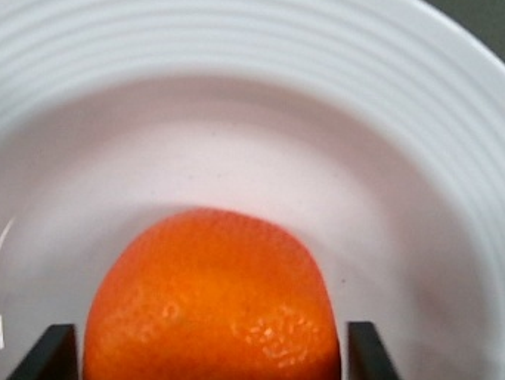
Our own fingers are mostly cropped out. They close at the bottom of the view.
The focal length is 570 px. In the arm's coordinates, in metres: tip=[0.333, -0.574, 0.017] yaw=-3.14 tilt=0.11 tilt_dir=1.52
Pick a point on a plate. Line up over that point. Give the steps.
Plate: pixel (121, 86)
Spot straight below the gripper: (213, 369)
Error right in the picture ≈ -0.021 m
Error up in the picture ≈ 0.081 m
Picture right, in the arm's axes = (cos(yaw), sin(yaw)) = (cos(-3.14), sin(-3.14)) = (-1.000, -0.002)
Picture up, in the arm's axes = (-sin(yaw), cos(yaw)) = (0.002, -1.000)
Move = error right × picture right + error up × picture up = -0.021 × (-1.000, -0.002) + 0.081 × (0.002, -1.000) = (0.021, -0.081) m
Goal = tip + move = (0.333, -0.574) + (0.021, -0.081) = (0.354, -0.655) m
Distance to move = √(0.021² + (-0.081)²) = 0.084 m
Already lined up (within 0.02 m)? 0.084 ≥ 0.02, so no
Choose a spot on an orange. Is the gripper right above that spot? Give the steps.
Orange: pixel (213, 349)
Spot straight below the gripper: (213, 369)
Error right in the picture ≈ 0.004 m
Error up in the picture ≈ 0.028 m
Picture right, in the arm's axes = (cos(yaw), sin(yaw)) = (cos(-3.14), sin(-3.14)) = (-1.000, -0.002)
Picture up, in the arm's axes = (-sin(yaw), cos(yaw)) = (0.002, -1.000)
Move = error right × picture right + error up × picture up = 0.004 × (-1.000, -0.002) + 0.028 × (0.002, -1.000) = (-0.004, -0.028) m
Goal = tip + move = (0.333, -0.574) + (-0.004, -0.028) = (0.329, -0.602) m
Distance to move = √((-0.004)² + (-0.028)²) = 0.028 m
Lined up (within 0.02 m)? 0.028 ≥ 0.02, so no
